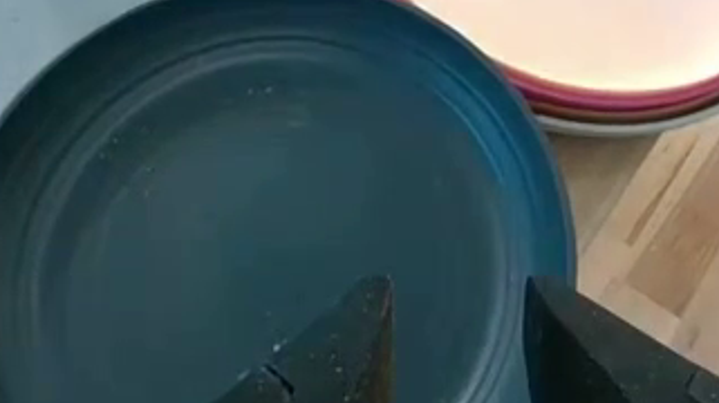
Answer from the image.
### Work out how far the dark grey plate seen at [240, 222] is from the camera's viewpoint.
Around 250 millimeters.

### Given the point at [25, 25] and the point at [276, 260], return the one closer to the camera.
The point at [276, 260].

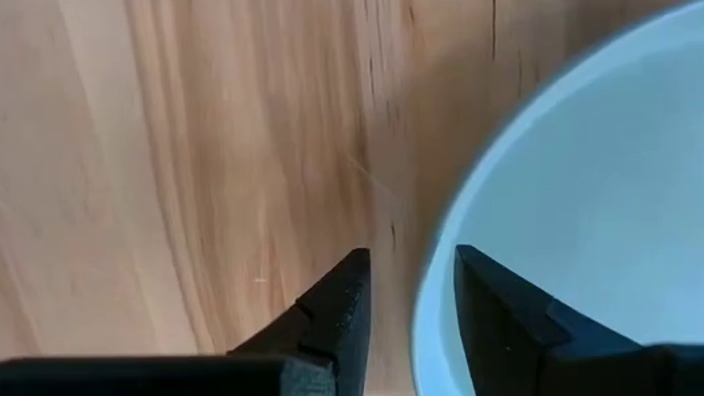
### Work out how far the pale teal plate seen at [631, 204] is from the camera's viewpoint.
Around 123 millimeters.

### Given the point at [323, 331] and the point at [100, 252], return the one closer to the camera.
The point at [323, 331].

